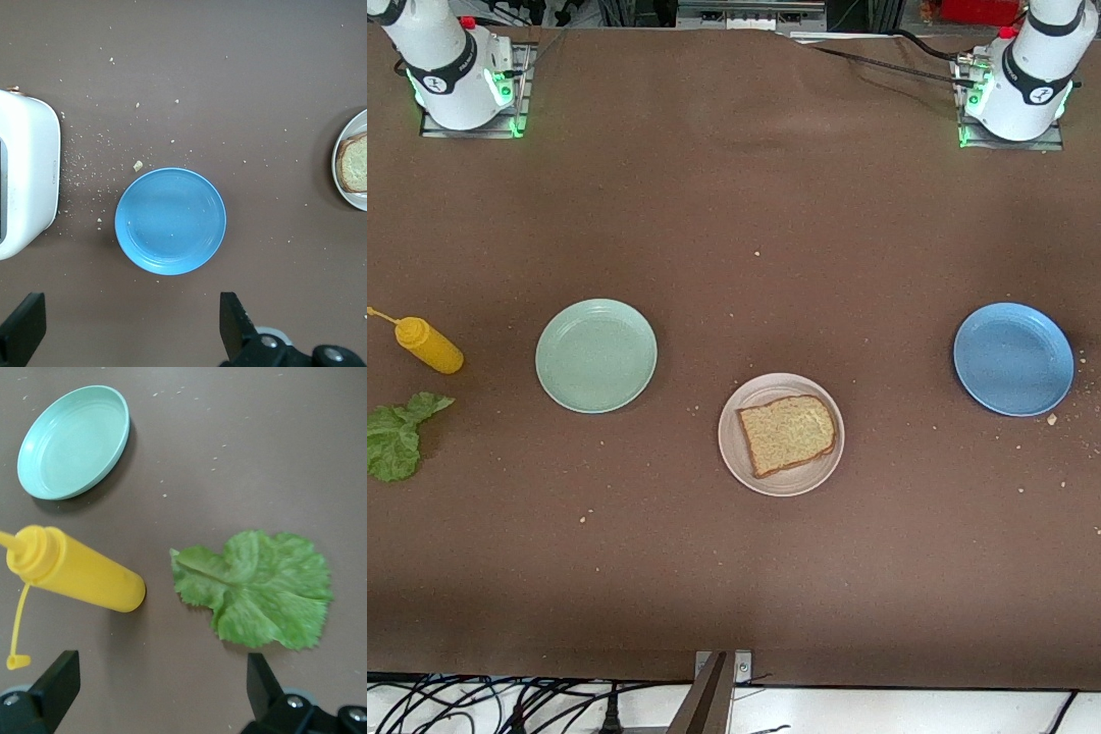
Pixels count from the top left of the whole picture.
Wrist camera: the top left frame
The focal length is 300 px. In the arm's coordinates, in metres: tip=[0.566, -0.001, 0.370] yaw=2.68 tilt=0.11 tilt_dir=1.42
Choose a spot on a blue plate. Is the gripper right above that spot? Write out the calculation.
Blue plate: at (170, 220)
Going straight down, the gripper lands at: (139, 182)
Error right in the picture ≈ 0.054 m
Error up in the picture ≈ -0.075 m
Picture right, in the arm's axes = (cos(yaw), sin(yaw)) = (cos(2.68), sin(2.68)) = (-0.895, 0.445)
Picture up, in the arm's axes = (-sin(yaw), cos(yaw)) = (-0.445, -0.895)
Move = error right × picture right + error up × picture up = 0.054 × (-0.895, 0.445) + (-0.075) × (-0.445, -0.895) = (-0.015, 0.091) m
New position = tip + move = (0.566, -0.001) + (-0.015, 0.091) = (0.551, 0.090) m
Length of the move = √((-0.015)² + 0.091²) = 0.092 m
Lined up (within 0.02 m)? 0.092 ≥ 0.02, so no
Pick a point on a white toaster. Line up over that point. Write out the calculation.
White toaster: at (27, 160)
Going straight down, the gripper lands at: (139, 182)
Error right in the picture ≈ -0.138 m
Error up in the picture ≈ 0.055 m
Picture right, in the arm's axes = (cos(yaw), sin(yaw)) = (cos(2.68), sin(2.68)) = (-0.895, 0.445)
Picture up, in the arm's axes = (-sin(yaw), cos(yaw)) = (-0.445, -0.895)
Move = error right × picture right + error up × picture up = -0.138 × (-0.895, 0.445) + 0.055 × (-0.445, -0.895) = (0.099, -0.111) m
New position = tip + move = (0.566, -0.001) + (0.099, -0.111) = (0.665, -0.112) m
Length of the move = √(0.099² + (-0.111)²) = 0.149 m
Lined up to begin with (within 0.02 m)? 0.149 ≥ 0.02, so no
